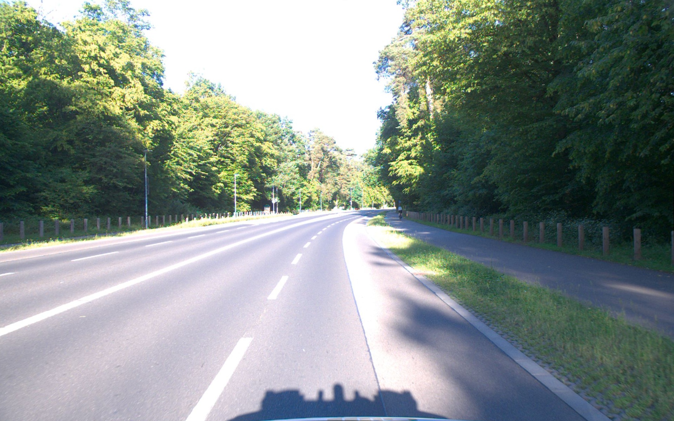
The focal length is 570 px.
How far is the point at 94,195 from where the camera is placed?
116ft

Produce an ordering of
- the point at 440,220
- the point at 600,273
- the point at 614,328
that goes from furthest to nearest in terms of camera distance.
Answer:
the point at 440,220
the point at 600,273
the point at 614,328

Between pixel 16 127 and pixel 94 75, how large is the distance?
1069cm

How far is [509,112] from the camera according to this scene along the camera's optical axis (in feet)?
90.5

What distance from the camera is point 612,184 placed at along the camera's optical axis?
19274 millimetres

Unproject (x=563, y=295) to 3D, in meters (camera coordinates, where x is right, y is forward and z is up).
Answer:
(3.59, 9.20, -1.37)

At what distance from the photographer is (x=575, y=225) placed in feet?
67.0

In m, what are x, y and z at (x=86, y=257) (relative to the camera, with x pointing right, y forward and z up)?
(-7.64, 16.91, -1.44)

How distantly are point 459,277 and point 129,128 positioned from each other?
31.3 meters

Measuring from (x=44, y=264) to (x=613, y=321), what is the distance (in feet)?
44.8

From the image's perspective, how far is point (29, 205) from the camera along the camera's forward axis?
1221 inches

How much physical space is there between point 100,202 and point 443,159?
25987 millimetres

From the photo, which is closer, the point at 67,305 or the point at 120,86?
the point at 67,305

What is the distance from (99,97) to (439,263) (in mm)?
31197

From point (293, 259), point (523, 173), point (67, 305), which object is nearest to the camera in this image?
point (67, 305)

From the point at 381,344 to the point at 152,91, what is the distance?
41.3 m

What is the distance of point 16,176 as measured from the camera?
30.5 metres

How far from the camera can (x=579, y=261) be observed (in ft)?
50.4

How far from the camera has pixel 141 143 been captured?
3787 cm

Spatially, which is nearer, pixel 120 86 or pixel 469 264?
pixel 469 264

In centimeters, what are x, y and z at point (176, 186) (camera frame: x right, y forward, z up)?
(-1370, 4671, 160)

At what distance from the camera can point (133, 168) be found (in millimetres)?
36758

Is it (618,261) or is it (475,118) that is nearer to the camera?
(618,261)
